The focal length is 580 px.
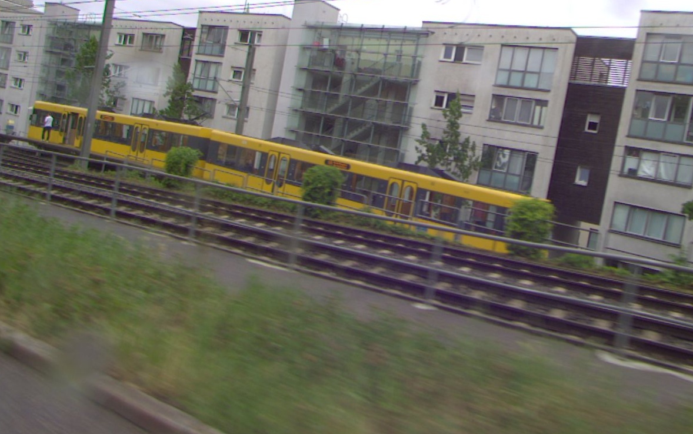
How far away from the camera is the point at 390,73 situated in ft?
128

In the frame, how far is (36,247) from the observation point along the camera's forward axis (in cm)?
574

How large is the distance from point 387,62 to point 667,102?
18.7m

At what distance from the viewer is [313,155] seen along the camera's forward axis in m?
27.1

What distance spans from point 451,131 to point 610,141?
8.25 m

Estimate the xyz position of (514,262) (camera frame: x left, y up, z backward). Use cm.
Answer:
(-373, -97, -1255)

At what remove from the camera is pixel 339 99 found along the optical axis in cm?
4181

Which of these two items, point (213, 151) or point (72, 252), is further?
point (213, 151)

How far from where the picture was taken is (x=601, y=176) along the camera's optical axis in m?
28.7

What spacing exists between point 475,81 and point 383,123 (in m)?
6.07

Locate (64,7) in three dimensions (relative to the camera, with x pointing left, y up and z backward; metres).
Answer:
(27.31, 19.82, -59.99)

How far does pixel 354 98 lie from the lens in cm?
3699

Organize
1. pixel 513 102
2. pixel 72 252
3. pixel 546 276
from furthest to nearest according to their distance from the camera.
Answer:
1. pixel 513 102
2. pixel 546 276
3. pixel 72 252

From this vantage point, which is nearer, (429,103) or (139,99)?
(429,103)

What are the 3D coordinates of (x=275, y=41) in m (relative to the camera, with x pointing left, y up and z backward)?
(5.03, 12.14, -42.13)

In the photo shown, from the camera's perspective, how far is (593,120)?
95.9 ft

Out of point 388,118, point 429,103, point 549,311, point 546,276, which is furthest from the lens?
point 388,118

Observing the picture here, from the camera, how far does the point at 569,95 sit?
29.8m

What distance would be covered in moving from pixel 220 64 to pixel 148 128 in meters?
13.0

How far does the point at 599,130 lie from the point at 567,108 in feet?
6.92

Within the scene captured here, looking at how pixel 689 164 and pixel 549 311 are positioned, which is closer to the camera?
pixel 549 311

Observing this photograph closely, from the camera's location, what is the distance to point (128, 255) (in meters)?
6.50

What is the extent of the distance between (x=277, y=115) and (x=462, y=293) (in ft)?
110
